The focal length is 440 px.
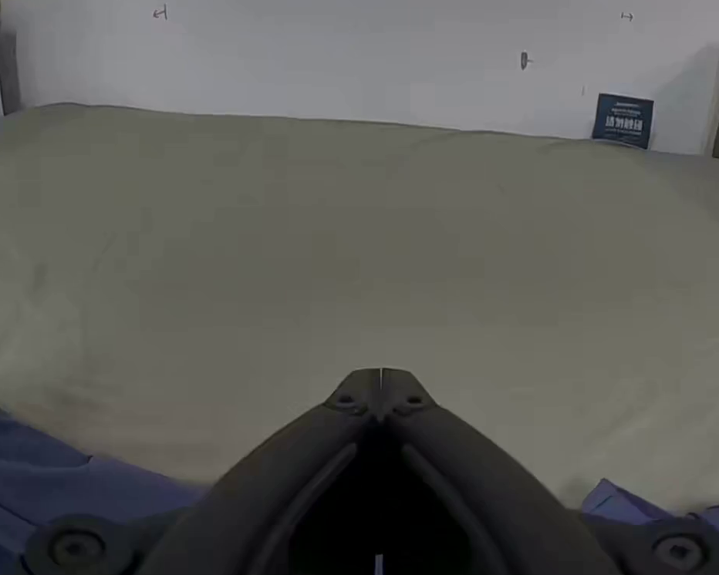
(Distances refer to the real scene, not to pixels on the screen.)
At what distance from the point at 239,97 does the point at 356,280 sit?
0.832 m

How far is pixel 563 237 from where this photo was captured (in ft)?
1.706

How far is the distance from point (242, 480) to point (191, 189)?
1.961ft

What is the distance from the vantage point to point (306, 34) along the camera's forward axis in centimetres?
93.4

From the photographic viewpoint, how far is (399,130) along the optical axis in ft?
2.974

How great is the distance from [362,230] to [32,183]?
1.838ft

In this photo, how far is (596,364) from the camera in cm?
34.2

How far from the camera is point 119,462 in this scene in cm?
25.6

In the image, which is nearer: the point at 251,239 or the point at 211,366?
the point at 211,366

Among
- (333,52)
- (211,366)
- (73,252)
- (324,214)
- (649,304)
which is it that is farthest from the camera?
(333,52)

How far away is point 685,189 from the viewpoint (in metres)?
0.652

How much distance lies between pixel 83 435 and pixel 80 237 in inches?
11.66

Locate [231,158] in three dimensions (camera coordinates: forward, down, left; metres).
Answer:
(0.723, -0.218, 0.226)

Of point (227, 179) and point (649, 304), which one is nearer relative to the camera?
point (649, 304)

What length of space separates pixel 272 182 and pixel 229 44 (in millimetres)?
596

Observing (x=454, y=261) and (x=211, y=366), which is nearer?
(x=211, y=366)

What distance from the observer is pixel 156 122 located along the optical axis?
90.0 cm

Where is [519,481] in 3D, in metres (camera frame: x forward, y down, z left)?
(0.070, 0.035, -0.027)

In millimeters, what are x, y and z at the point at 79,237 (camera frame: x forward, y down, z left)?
(470, -43, 343)

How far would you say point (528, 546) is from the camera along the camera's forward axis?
0.181ft

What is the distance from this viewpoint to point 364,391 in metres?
0.106

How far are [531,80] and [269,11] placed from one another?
26.86 inches

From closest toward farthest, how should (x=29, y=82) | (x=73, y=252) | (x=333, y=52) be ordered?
(x=73, y=252) → (x=333, y=52) → (x=29, y=82)
